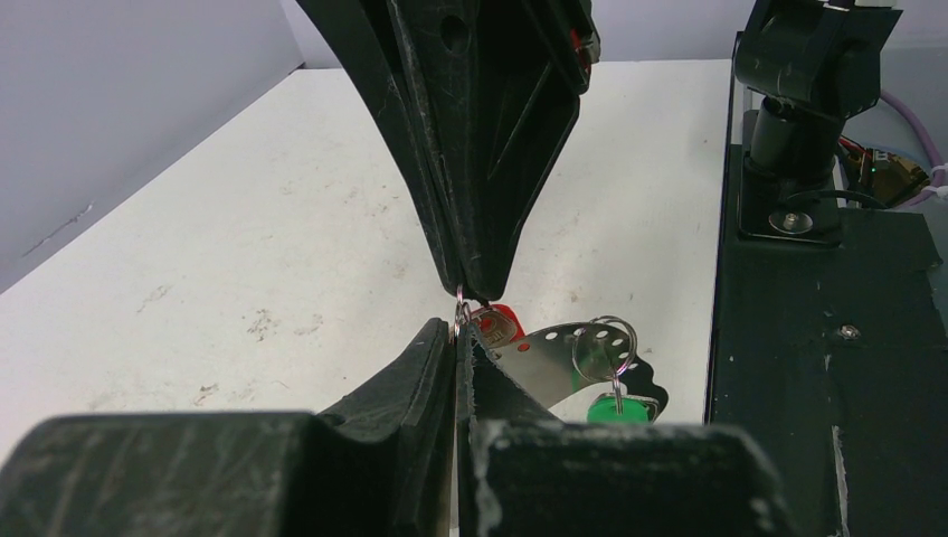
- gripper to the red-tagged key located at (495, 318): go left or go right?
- Right, no doubt.
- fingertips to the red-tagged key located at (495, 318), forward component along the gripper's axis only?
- 0.9 cm forward.
